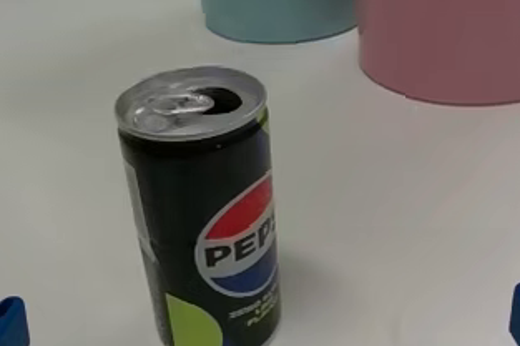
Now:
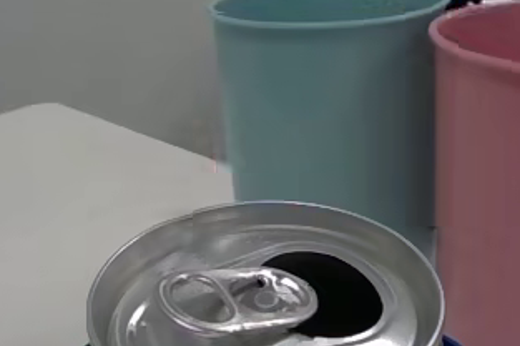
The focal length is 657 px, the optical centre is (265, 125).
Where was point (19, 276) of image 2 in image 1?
[6, 27]
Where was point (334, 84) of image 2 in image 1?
out of view
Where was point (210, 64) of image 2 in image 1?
out of view
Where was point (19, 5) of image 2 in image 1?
out of view
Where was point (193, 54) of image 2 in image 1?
out of view
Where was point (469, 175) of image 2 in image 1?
out of view
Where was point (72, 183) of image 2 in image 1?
out of view
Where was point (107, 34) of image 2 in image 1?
out of view
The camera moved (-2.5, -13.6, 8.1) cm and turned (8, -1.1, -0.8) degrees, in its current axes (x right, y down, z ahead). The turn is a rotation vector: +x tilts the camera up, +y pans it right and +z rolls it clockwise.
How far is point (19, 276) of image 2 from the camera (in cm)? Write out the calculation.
Match in image 1: (6, 27)
Lens distortion: small
Without the rotation = (6, 27) rotated by (-8, 1.1, 0.8) degrees = (24, 116)
Shift in y = 116 − 276 = -160 px
Pixels from centre = 116 − 125 = -9 px
Depth = (focal length × move down − pixels from centre × move ahead) ÷ shift = (657 × (-13.6) − (-9) × 8.1) ÷ (-160) = (-8935.2 − (-72.9)) ÷ (-160) = -8862.3 ÷ (-160) = 55.4 cm
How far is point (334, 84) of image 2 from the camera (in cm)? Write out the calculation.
Match in image 1: out of view, so can't triangulate
Depth by eye ≈ 38.8 cm
